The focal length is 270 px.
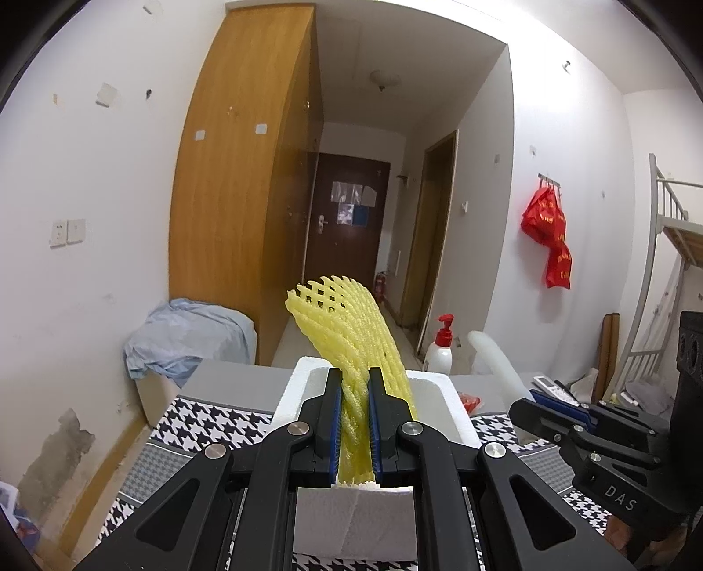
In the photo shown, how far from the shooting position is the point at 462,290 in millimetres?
1745

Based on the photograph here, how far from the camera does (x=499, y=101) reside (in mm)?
1186

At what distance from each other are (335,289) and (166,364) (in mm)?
1105

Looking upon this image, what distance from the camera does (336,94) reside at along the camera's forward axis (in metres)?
2.377

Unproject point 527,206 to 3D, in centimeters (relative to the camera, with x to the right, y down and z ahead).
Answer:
(99.6, -57.0, 124.1)

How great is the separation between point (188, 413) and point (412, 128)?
12.979 feet

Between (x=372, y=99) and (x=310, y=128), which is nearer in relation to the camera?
(x=310, y=128)

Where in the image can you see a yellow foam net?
(352, 334)

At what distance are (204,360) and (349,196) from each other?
3.553 m

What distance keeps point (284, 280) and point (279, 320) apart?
33.6cm

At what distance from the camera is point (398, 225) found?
3539mm

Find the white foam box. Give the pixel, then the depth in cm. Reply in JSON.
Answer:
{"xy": [457, 413], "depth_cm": 23.8}

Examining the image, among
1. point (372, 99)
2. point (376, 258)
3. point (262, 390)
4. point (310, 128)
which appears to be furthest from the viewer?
point (376, 258)

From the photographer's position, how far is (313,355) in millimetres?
2193

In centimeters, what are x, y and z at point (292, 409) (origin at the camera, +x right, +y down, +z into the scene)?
(-5.3, 9.0, 21.8)

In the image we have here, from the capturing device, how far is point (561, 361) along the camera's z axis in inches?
62.87

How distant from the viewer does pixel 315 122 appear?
2.445m

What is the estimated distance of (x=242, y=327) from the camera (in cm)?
129.7

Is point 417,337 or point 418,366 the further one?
point 417,337
